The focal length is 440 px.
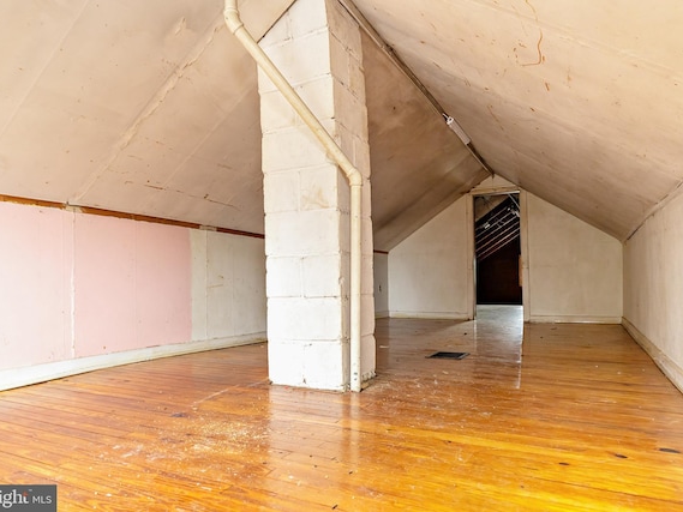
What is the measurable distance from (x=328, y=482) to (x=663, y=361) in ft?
9.52

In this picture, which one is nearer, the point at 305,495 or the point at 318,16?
the point at 305,495

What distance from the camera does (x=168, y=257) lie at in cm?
426

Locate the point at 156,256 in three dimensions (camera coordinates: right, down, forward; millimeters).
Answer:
(-1704, 1, 4145)

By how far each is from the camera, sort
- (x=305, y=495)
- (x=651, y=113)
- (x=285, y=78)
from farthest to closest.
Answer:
(x=285, y=78) > (x=651, y=113) > (x=305, y=495)

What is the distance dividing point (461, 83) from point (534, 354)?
7.98 feet

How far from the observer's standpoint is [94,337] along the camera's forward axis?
361cm

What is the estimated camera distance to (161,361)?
154 inches

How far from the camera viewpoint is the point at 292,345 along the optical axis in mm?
2865

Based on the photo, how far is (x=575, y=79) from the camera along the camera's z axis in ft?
6.98

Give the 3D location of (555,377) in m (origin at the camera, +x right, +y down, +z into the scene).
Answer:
(1.47, 0.83, 2.98)

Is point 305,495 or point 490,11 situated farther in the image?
point 490,11

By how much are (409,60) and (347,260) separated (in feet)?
6.15

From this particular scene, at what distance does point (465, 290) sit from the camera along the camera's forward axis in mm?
7666

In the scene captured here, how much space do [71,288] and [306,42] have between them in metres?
2.53

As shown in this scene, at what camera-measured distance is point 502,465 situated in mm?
1552

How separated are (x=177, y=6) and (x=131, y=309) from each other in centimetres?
247

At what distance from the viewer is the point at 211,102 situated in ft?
10.9

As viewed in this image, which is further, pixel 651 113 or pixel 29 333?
pixel 29 333

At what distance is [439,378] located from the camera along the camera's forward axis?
2.98 metres

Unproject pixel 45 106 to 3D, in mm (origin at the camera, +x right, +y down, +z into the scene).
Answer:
(-1767, -895, 2703)

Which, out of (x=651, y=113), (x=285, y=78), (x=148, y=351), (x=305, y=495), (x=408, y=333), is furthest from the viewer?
(x=408, y=333)

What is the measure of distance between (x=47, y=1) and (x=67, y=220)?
1.70 meters
